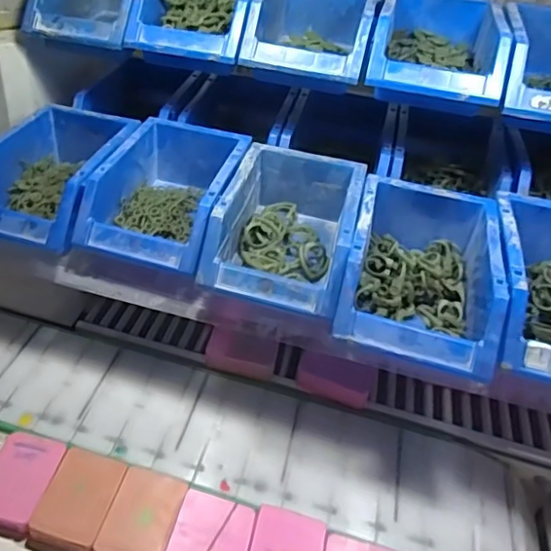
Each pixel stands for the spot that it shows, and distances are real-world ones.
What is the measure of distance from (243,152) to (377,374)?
0.266 metres

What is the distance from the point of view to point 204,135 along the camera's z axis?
58.8cm

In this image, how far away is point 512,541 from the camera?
0.502m

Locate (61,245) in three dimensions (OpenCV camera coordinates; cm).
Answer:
(-19.6, -2.8, 49.6)

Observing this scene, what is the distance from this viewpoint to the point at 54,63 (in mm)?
642

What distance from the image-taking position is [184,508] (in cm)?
44.9

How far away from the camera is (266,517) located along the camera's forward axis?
462 millimetres

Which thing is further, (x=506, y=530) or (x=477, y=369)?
(x=506, y=530)

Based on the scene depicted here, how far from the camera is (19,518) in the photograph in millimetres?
448

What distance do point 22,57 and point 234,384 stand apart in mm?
437

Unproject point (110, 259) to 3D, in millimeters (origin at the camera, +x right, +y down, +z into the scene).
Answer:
(-160, -17, 530)

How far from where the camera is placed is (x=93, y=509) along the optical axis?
456 millimetres

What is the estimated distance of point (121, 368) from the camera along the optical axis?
0.567 meters

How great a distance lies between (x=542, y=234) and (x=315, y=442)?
296 millimetres

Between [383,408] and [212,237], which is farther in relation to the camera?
[383,408]

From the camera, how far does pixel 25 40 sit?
59.6 cm

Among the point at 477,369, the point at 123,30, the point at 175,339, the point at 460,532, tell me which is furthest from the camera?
the point at 175,339

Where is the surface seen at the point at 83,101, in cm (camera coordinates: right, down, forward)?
(-23.2, -20.9, 63.2)

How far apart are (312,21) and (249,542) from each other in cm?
54.7

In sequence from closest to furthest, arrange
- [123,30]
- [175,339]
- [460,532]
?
[460,532], [123,30], [175,339]

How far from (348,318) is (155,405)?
0.210m

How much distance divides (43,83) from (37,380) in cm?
35.6
